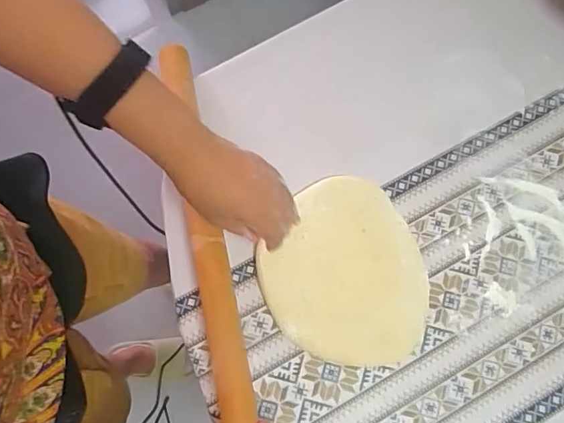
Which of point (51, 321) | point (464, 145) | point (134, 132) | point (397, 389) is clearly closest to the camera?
point (134, 132)

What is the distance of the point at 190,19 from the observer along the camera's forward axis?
4.857ft

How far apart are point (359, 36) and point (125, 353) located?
36.52 inches

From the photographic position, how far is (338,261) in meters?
0.514

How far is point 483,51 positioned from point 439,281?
0.287 m

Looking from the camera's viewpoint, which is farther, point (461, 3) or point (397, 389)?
point (461, 3)

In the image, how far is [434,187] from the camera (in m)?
0.540

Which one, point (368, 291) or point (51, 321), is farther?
point (368, 291)

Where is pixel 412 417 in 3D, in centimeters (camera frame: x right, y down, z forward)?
(13.6, 21.4, 48.6)

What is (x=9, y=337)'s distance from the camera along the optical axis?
0.982 ft

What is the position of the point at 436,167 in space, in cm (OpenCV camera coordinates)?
(17.9, -5.1, 54.6)

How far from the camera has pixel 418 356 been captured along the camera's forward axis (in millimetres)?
501

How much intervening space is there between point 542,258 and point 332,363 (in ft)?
0.861

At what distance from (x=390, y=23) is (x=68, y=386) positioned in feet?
1.708

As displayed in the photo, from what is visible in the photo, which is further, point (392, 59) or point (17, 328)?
point (392, 59)

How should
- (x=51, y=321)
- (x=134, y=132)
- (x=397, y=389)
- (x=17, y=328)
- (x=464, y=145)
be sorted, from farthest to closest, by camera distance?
(x=464, y=145)
(x=397, y=389)
(x=51, y=321)
(x=134, y=132)
(x=17, y=328)

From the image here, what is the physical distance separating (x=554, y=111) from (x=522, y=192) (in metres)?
0.113

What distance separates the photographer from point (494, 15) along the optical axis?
57.6 centimetres

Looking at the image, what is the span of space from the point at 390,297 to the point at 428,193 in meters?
0.130

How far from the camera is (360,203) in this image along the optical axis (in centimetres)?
52.4

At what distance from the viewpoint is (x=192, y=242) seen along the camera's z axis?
0.473m

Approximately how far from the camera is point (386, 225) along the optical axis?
51.7cm

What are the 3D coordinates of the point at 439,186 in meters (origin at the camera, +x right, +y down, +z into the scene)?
(0.181, -0.028, 0.540)
